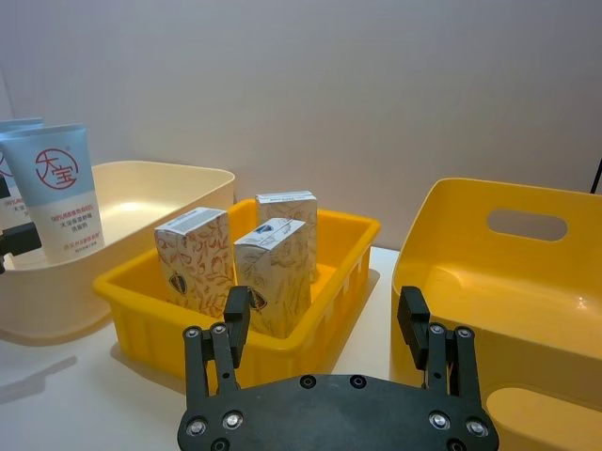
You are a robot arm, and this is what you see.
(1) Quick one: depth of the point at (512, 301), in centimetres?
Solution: Somewhere near 40 centimetres.
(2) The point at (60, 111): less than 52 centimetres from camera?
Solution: no
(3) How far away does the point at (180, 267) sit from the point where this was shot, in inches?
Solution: The camera is 12 inches from the point at (180, 267).
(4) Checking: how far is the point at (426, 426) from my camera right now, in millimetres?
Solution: Somewhere near 103 millimetres.
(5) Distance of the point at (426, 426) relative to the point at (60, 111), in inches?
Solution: They're about 32 inches apart.
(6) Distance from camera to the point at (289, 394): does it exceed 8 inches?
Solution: no
